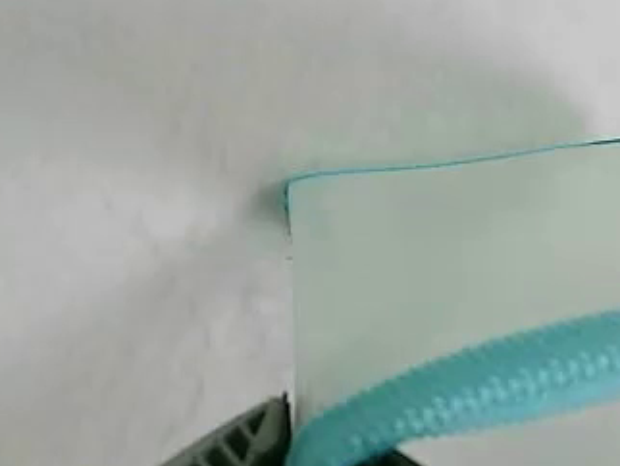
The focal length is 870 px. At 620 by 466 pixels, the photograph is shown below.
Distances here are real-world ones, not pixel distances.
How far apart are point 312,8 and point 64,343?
139 mm

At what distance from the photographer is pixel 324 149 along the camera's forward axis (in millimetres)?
294

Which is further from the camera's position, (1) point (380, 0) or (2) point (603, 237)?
(1) point (380, 0)

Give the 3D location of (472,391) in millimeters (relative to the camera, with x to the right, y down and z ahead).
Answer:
(23, 23, 123)

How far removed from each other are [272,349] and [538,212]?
9.7 cm

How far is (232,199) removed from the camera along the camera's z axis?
292 millimetres

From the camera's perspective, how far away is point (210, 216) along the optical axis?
0.291 meters

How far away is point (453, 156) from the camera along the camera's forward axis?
0.295 m

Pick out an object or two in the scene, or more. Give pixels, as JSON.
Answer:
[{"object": "pouch", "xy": [530, 262]}]

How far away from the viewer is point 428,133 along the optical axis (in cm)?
29.6

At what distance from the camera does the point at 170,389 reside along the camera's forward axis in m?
0.286

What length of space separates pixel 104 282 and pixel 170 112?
0.060 meters

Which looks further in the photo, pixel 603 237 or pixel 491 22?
pixel 491 22

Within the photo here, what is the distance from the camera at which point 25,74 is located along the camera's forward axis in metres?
0.294

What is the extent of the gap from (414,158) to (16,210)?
133mm

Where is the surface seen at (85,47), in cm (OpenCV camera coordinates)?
(-7.5, -6.2, 29.5)

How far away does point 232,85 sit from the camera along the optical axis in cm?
29.5
